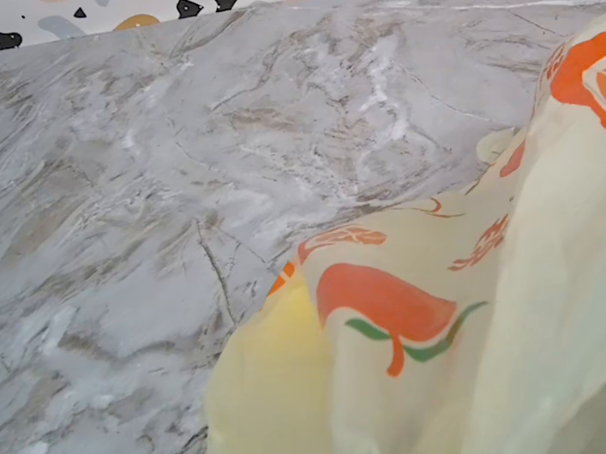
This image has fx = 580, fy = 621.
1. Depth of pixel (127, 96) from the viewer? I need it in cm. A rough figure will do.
Roughly 54cm.
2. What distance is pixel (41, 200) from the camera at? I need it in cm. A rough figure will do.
Roughly 47cm.
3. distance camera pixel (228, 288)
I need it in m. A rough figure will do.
Pixel (228, 288) sits about 0.37m away.
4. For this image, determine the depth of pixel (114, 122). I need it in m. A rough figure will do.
Estimated at 0.51m.
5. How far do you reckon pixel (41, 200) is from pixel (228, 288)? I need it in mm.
I get 181mm.
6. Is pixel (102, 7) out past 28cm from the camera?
yes
